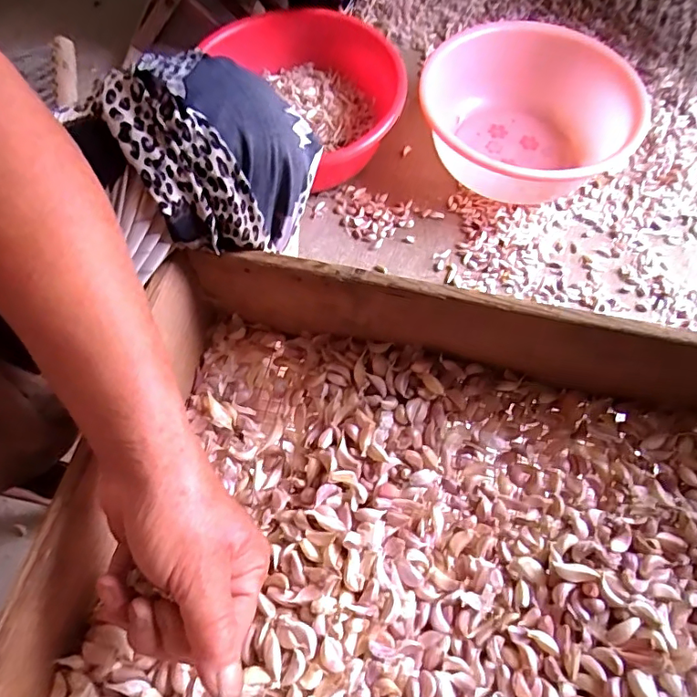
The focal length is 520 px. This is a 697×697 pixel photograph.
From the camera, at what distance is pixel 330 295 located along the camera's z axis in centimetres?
37.5

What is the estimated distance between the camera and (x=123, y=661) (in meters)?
0.322

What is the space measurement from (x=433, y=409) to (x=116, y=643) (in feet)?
0.859

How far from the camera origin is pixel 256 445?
409 mm

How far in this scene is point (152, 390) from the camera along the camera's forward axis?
10.93 inches

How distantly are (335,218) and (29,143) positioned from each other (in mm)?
672

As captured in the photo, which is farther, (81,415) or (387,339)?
(387,339)

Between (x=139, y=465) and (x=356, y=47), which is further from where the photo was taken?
(x=356, y=47)

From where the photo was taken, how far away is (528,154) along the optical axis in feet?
3.089

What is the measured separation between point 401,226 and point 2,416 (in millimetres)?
708

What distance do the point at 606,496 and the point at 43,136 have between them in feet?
1.414

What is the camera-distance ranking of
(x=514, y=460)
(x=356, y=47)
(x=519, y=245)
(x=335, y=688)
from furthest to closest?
1. (x=356, y=47)
2. (x=519, y=245)
3. (x=514, y=460)
4. (x=335, y=688)

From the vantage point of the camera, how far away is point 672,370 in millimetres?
360

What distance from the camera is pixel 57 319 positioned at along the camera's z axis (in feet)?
0.890

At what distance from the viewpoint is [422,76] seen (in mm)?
999

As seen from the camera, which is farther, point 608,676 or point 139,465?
point 608,676

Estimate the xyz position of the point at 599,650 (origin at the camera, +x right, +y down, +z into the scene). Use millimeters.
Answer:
(160, 193, 334)

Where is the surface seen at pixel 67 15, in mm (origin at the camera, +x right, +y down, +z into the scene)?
(-738, -872, 1373)

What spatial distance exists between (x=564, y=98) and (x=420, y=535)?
34.03 inches

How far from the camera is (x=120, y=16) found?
4.144 feet

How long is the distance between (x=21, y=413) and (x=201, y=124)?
215mm

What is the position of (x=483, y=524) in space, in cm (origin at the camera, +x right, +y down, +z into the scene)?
(9.8, 12.7, 37.9)

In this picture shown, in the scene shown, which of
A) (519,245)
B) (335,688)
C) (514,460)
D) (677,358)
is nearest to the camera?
(335,688)
